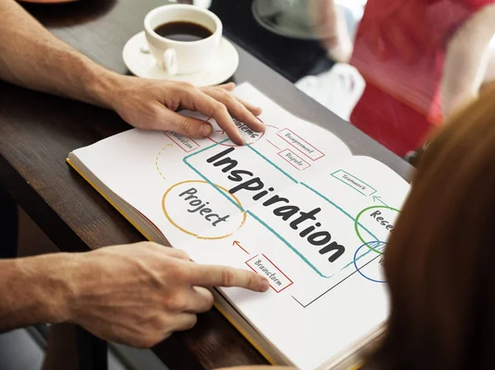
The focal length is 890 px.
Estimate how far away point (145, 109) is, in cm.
98.9
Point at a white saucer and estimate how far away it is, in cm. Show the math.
Location: (197, 79)
Opposite edges: (122, 56), (237, 68)
Size in pixels = sqrt((237 - 122)^2 + (68 - 56)^2) = 116 px
Physical size ≈ 14.4 cm
Depth = focal length * physical size / size in pixels = 890 * 14.4 / 116 = 110.5 cm
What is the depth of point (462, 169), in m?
0.602
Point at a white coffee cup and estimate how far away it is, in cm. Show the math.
Location: (178, 49)
Opposite edges: (144, 27), (218, 47)
Size in pixels = sqrt((218 - 144)^2 + (47 - 27)^2) = 77 px
Physical size ≈ 9.4 cm
Depth = focal length * physical size / size in pixels = 890 * 9.4 / 77 = 108.6 cm
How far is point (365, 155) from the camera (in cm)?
99.4
